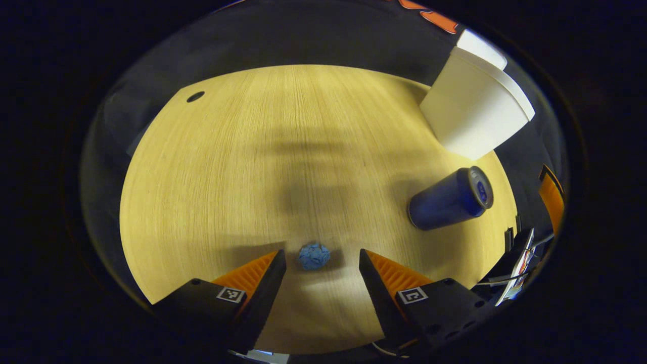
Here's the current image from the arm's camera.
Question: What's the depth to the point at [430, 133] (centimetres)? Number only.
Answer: 26.4

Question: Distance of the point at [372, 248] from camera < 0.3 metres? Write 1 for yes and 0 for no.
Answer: 1

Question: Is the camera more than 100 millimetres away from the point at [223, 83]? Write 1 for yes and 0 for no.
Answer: 1

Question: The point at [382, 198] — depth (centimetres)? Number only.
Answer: 19.3

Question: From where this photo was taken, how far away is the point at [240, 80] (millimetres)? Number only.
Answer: 243

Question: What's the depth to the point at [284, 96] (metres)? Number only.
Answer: 0.234

